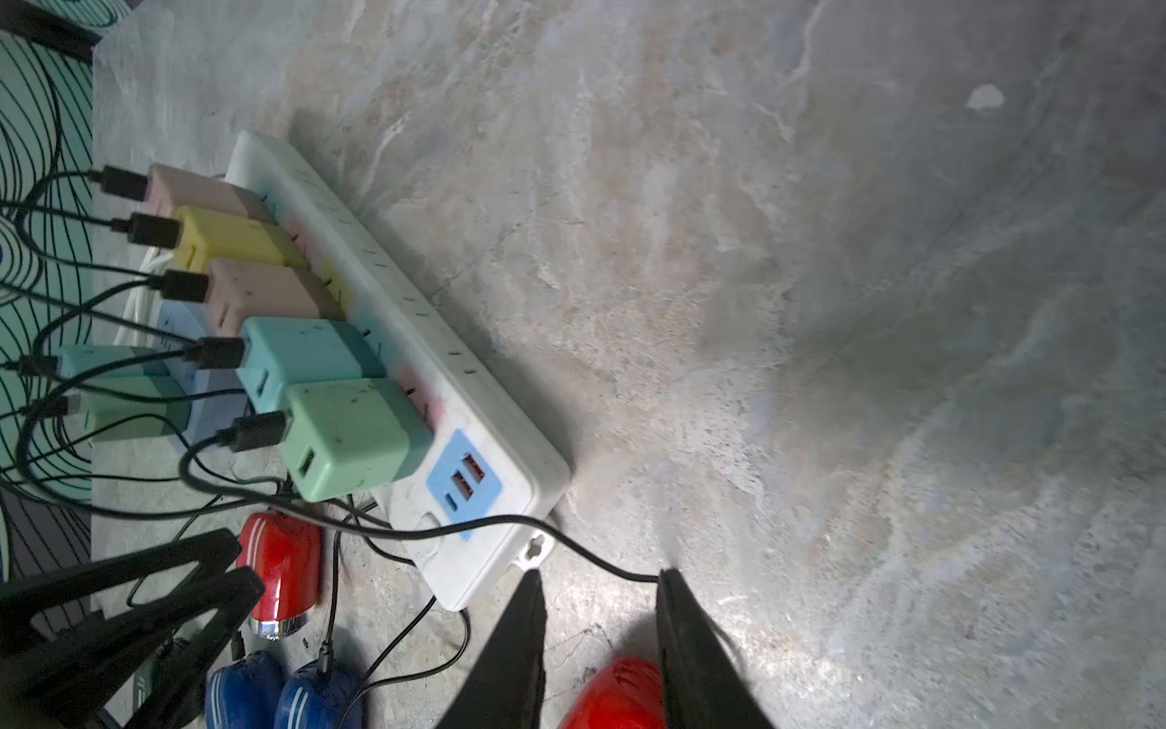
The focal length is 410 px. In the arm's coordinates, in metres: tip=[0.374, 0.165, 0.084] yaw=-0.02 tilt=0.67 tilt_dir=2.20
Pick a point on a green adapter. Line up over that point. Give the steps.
Green adapter: pixel (358, 438)
Going straight down, the gripper lands at: (680, 504)
Error right in the picture ≈ -0.112 m
Error up in the picture ≈ 0.025 m
Picture right, in the arm's axes = (cos(yaw), sin(yaw)) = (cos(-0.02), sin(-0.02)) = (1.000, -0.020)
Picture up, in the arm's axes = (-sin(yaw), cos(yaw)) = (0.020, 1.000)
Move = error right · picture right + error up · picture up = -0.112 · (1.000, -0.020) + 0.025 · (0.020, 1.000) = (-0.112, 0.027) m
New position = tip + move = (0.374, 0.165) + (-0.112, 0.027) = (0.262, 0.192) m
Distance to move = √((-0.112)² + 0.027²) = 0.115 m
Lined up before the move (within 0.02 m)? 0.115 ≥ 0.02, so no
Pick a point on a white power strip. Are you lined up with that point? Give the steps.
White power strip: pixel (492, 469)
Going straight down, the gripper lands at: (680, 504)
Error right in the picture ≈ -0.072 m
Error up in the picture ≈ 0.012 m
Picture right, in the arm's axes = (cos(yaw), sin(yaw)) = (cos(-0.02), sin(-0.02)) = (1.000, -0.020)
Picture up, in the arm's axes = (-sin(yaw), cos(yaw)) = (0.020, 1.000)
Move = error right · picture right + error up · picture up = -0.072 · (1.000, -0.020) + 0.012 · (0.020, 1.000) = (-0.072, 0.013) m
New position = tip + move = (0.374, 0.165) + (-0.072, 0.013) = (0.302, 0.178) m
Distance to move = √((-0.072)² + 0.013²) = 0.073 m
Lined up (within 0.02 m)? 0.073 ≥ 0.02, so no
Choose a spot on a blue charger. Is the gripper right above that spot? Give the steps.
Blue charger: pixel (180, 317)
Going straight down, the gripper lands at: (680, 504)
Error right in the picture ≈ -0.367 m
Error up in the picture ≈ 0.089 m
Picture right, in the arm's axes = (cos(yaw), sin(yaw)) = (cos(-0.02), sin(-0.02)) = (1.000, -0.020)
Picture up, in the arm's axes = (-sin(yaw), cos(yaw)) = (0.020, 1.000)
Move = error right · picture right + error up · picture up = -0.367 · (1.000, -0.020) + 0.089 · (0.020, 1.000) = (-0.365, 0.096) m
New position = tip + move = (0.374, 0.165) + (-0.365, 0.096) = (0.009, 0.261) m
Distance to move = √((-0.365)² + 0.096²) = 0.377 m
Lined up (within 0.02 m)? 0.377 ≥ 0.02, so no
